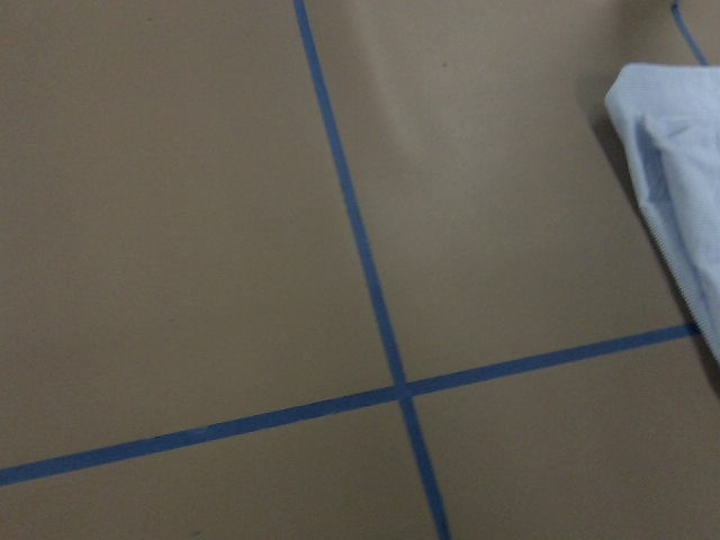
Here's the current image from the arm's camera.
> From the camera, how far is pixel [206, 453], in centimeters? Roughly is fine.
33 centimeters.
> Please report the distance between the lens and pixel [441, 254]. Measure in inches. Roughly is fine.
16 inches.
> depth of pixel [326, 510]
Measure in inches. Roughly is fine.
13 inches.
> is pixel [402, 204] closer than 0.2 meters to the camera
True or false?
False.
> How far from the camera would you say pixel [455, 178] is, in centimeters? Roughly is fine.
43 centimeters.
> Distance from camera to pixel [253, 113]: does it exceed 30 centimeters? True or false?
True.
